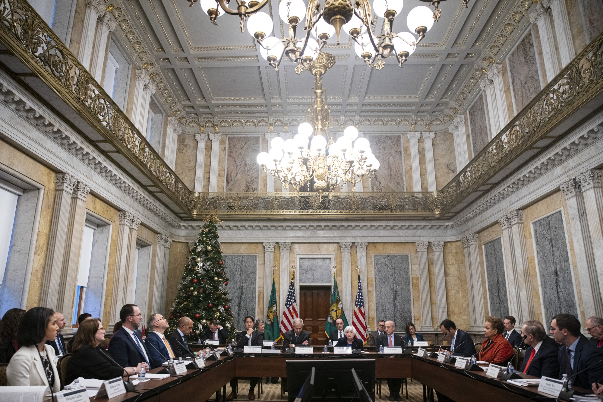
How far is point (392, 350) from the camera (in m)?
7.54
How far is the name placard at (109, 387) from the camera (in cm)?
328.7
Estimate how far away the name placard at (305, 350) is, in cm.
732.0
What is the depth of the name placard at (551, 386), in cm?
345.1
